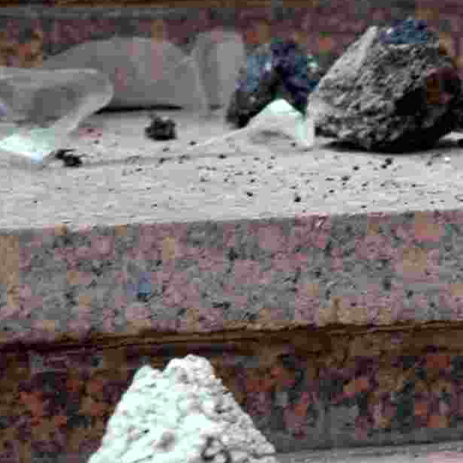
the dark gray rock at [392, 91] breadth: 0.1 meters
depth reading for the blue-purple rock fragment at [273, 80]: 1.5 meters
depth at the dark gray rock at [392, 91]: 1.4 meters
